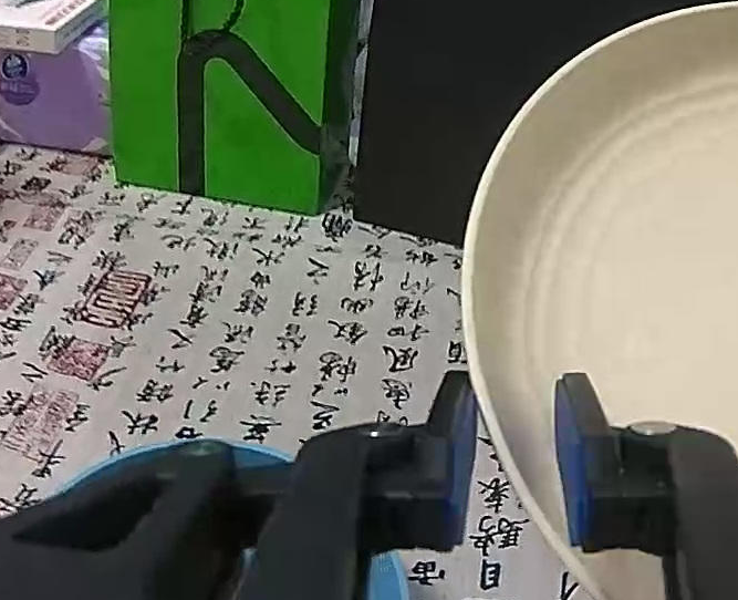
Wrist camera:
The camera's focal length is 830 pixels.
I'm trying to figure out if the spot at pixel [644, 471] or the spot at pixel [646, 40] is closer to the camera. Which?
The spot at pixel [644, 471].

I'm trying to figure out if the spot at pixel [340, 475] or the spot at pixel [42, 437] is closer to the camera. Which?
The spot at pixel [340, 475].

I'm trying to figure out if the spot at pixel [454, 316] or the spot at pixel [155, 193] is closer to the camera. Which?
The spot at pixel [454, 316].

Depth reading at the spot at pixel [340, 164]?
Roughly 26.1 inches.

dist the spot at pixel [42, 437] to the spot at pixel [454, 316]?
Roughly 10.9 inches.

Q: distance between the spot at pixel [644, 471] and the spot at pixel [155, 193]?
Roughly 23.4 inches.

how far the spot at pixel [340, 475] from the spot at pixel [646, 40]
Roughly 6.4 inches.

